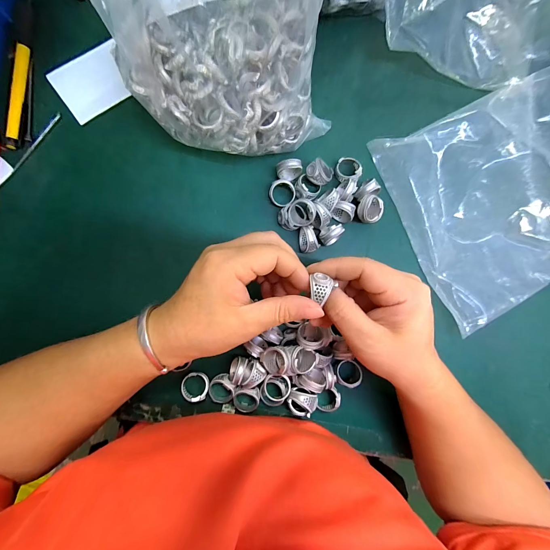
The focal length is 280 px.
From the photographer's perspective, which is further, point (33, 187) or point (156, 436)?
point (33, 187)

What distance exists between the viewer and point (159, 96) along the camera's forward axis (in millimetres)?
207

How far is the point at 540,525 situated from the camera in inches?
8.11

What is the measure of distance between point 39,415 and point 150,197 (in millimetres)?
185

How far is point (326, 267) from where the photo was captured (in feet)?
0.657

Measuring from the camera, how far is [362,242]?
285 mm

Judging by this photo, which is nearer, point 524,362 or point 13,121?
point 13,121

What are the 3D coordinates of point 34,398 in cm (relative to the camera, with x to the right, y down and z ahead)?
(-15.7, 8.1, 18.0)

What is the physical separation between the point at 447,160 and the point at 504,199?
0.237ft

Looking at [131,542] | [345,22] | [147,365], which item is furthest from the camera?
[345,22]

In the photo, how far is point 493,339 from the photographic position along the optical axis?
28.8 cm

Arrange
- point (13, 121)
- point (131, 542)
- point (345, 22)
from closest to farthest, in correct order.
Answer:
point (131, 542), point (13, 121), point (345, 22)

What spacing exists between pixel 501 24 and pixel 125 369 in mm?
468

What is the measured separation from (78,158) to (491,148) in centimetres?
38.3

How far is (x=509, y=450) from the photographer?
0.756 feet

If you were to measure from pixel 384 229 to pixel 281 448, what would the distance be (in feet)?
0.728

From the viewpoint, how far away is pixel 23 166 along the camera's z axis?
9.64 inches

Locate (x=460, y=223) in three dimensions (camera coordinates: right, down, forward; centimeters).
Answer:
(19.0, -5.3, 28.2)

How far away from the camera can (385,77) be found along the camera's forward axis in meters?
0.287

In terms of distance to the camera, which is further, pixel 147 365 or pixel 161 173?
pixel 161 173

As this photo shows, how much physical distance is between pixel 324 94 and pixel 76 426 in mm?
356

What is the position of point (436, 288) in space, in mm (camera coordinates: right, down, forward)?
(167, 14, 286)

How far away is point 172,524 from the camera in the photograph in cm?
14.7
